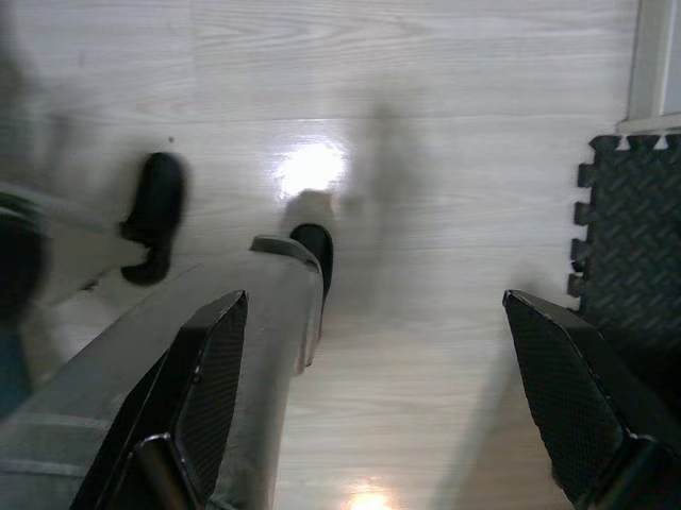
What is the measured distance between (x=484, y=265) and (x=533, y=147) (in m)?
0.173

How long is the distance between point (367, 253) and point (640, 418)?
0.548 metres

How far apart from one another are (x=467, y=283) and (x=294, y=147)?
12.23 inches

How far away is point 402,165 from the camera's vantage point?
587 millimetres

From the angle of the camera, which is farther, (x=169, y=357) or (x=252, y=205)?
(x=252, y=205)

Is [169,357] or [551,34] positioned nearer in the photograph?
[169,357]

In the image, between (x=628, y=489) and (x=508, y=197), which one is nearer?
(x=628, y=489)

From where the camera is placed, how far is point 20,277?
0.974ft

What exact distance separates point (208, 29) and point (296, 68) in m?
0.123

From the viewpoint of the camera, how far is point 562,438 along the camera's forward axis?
3.35 inches

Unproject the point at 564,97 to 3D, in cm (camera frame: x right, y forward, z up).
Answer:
(29.5, 56.5, 20.4)

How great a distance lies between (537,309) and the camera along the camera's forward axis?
3.76 inches

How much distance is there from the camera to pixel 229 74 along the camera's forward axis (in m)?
0.566

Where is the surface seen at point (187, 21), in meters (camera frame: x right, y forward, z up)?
(-0.197, 0.552, 0.297)

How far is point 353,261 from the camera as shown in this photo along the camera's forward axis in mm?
619

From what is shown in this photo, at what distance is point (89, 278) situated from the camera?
42.9cm

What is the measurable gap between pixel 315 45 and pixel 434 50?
15.5 cm

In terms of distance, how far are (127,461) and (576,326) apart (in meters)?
0.084

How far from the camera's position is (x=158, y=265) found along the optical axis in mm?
606

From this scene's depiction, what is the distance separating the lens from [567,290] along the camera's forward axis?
61.8cm

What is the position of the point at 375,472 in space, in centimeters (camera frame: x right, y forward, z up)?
(5.6, 70.2, -36.0)
